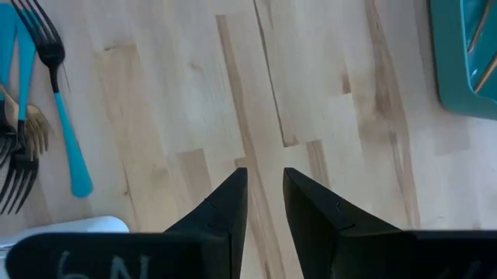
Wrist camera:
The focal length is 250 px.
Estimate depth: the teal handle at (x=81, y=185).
27.1 centimeters
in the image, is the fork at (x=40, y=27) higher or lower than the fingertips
higher
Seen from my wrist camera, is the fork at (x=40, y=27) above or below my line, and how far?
up by 7.1 centimeters
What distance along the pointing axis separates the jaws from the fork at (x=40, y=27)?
18.3 centimeters
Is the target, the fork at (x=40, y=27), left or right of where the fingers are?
left
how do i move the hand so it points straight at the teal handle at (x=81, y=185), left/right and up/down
left by 18.9 centimeters, down by 8.8 centimeters
